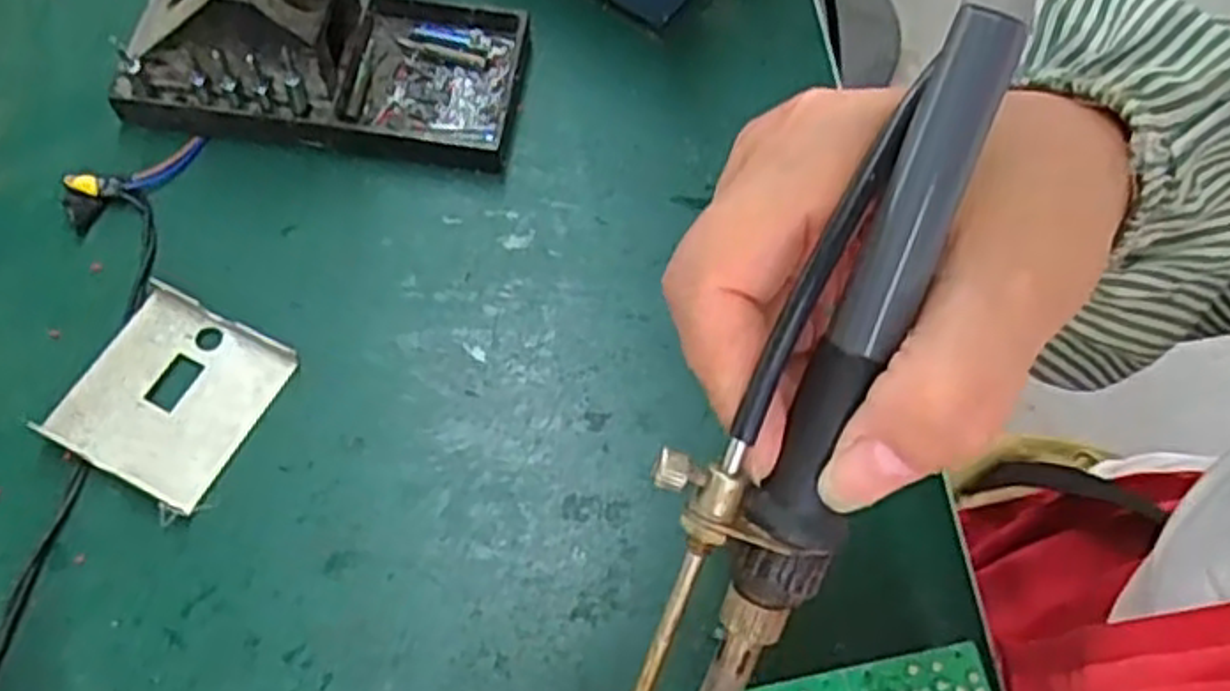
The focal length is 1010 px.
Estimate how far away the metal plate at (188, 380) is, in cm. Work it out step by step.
Edge pixels: (220, 315), (106, 473)
Actual size ≈ 7.1 cm
Apparent size = √((220 - 106)² + (473 - 315)²) = 195 px
Depth = focal length · actual size / apparent size = 1010 · 7.1 / 195 = 36.8 cm
